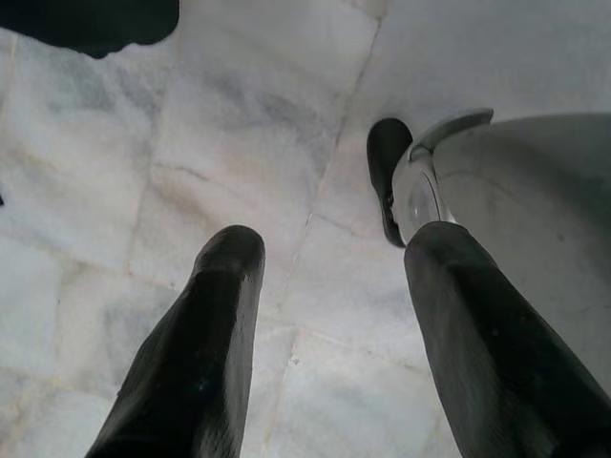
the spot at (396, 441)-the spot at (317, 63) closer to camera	spot at (317, 63)
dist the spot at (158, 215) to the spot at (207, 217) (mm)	83
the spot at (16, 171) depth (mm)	642
